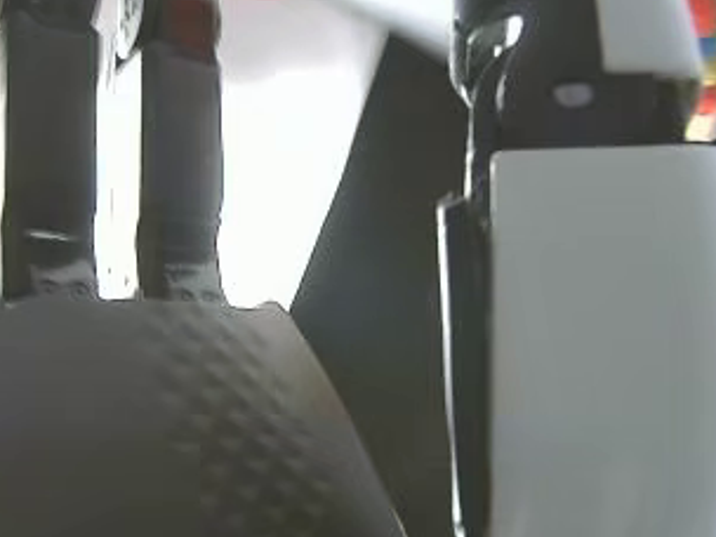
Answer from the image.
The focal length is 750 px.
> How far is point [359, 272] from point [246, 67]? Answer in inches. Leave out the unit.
10
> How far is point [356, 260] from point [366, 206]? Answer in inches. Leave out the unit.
2
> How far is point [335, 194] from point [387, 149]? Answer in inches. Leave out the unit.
3
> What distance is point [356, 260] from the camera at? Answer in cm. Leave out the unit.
70
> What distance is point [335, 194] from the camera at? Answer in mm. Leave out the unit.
676
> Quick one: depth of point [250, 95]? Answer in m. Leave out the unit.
0.54
